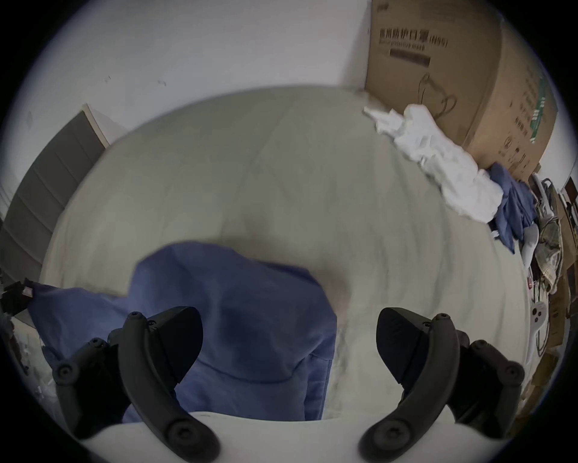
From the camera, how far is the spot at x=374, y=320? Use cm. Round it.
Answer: 12 centimeters.
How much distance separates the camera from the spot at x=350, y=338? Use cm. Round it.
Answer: 12 centimeters.
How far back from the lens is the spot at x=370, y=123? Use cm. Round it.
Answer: 31 centimeters.
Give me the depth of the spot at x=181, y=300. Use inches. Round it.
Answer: 5 inches.
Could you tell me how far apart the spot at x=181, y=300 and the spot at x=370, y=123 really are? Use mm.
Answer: 456 millimeters.
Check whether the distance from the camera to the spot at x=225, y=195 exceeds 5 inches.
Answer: Yes.
